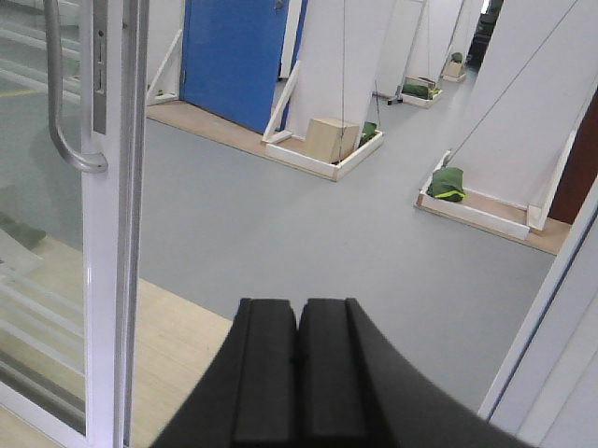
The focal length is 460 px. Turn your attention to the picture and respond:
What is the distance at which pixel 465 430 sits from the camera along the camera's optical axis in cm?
6.7

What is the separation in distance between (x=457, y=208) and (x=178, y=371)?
198.7 centimetres

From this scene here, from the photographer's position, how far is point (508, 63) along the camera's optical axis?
291.5cm

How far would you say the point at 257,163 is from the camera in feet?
9.892

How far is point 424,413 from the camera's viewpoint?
7.0 centimetres

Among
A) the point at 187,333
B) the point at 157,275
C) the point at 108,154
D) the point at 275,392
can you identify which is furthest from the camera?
the point at 157,275

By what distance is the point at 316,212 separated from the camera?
252.4 centimetres

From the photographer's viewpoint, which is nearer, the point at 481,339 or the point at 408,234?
the point at 481,339

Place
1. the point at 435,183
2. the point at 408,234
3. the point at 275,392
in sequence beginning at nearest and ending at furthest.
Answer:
1. the point at 275,392
2. the point at 408,234
3. the point at 435,183

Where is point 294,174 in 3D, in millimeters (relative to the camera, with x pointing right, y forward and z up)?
(-28, 2985, 226)

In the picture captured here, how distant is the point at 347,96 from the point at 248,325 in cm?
331.9

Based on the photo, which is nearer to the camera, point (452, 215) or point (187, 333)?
point (187, 333)

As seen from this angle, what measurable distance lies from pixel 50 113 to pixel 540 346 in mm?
713

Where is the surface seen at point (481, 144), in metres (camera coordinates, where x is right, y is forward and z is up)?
(1.229, 3.135, 0.438)

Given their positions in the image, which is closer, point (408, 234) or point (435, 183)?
point (408, 234)

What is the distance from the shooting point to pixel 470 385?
5.140 feet

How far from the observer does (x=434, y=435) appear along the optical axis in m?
0.065

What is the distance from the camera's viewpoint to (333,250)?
218.7 centimetres

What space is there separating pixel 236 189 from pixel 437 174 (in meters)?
1.306

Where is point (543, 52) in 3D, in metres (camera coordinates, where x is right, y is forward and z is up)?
(1.470, 2.812, 0.944)

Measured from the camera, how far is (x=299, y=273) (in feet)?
6.443

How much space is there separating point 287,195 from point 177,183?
0.611m

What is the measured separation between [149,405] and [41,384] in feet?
0.915
